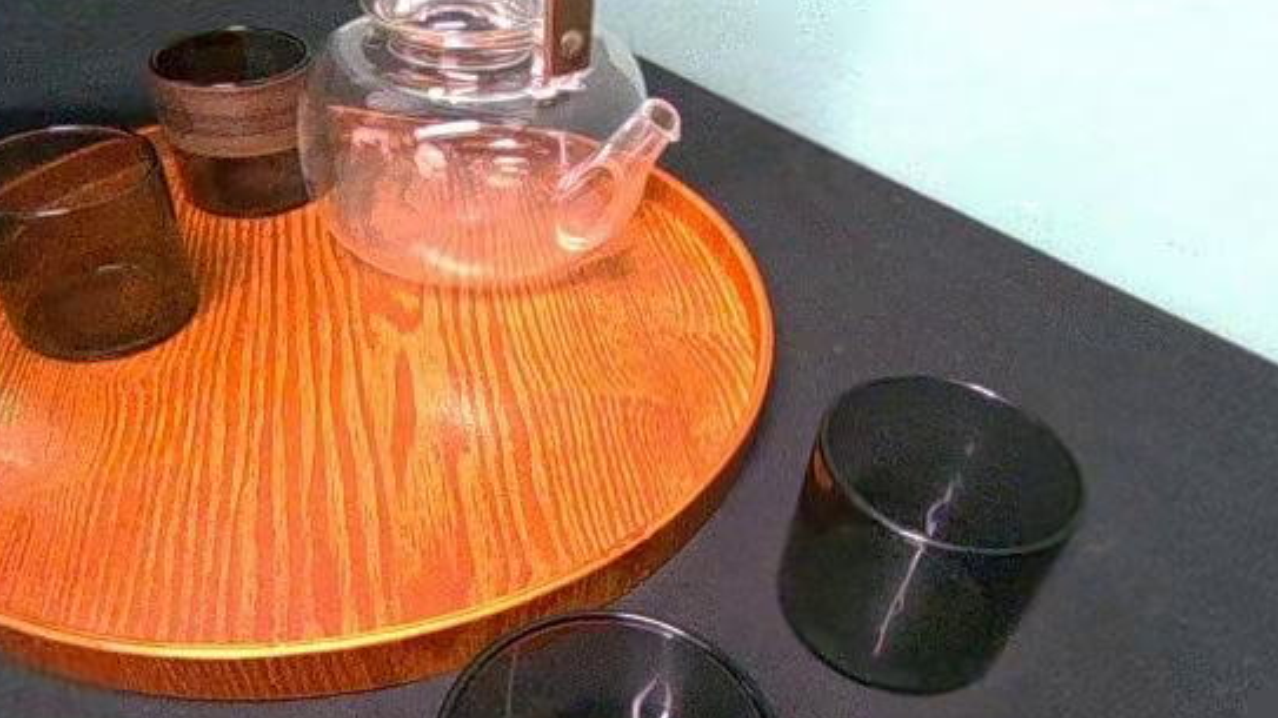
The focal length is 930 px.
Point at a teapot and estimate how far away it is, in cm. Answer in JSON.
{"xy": [483, 135], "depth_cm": 32.7}
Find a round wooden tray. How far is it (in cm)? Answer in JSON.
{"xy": [368, 469], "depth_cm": 30.0}
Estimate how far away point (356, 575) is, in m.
0.268
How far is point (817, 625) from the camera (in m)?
0.251
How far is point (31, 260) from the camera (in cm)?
29.9
